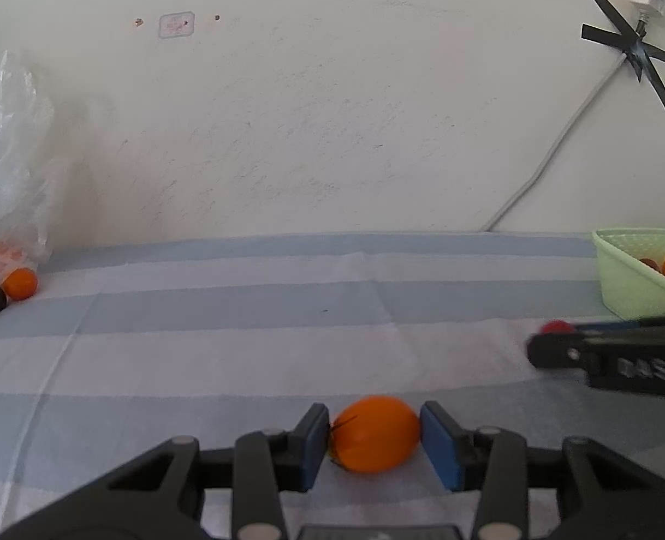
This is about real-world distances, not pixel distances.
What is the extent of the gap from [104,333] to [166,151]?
19.8cm

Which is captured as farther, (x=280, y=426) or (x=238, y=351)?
(x=238, y=351)

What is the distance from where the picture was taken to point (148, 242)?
1.299 ft

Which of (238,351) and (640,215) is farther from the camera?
(640,215)

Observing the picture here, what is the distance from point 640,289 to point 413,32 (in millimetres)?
294

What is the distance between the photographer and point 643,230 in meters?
0.29

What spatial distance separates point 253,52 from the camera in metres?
0.33

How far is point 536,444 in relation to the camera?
0.496 ft

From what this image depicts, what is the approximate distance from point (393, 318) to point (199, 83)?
10.83 inches

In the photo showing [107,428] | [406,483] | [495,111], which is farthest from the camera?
[495,111]

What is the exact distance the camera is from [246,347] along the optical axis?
22.1 cm

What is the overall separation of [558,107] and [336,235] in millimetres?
281

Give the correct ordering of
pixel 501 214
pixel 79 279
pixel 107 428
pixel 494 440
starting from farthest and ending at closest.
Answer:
pixel 501 214 > pixel 79 279 > pixel 107 428 > pixel 494 440

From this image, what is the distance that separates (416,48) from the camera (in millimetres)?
340

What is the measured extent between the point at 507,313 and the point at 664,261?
0.671ft

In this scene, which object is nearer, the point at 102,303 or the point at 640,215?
the point at 102,303

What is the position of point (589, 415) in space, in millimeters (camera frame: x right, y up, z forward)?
(127, -70, 163)

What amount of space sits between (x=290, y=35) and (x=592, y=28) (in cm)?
32.3

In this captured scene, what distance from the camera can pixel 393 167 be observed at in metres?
0.39

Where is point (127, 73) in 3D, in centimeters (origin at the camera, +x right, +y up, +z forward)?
(-19.7, 19.0, 31.9)

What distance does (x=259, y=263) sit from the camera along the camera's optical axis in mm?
332

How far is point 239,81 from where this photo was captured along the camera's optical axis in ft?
1.12

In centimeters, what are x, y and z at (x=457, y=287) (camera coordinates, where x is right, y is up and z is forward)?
(9.1, -1.2, 28.9)
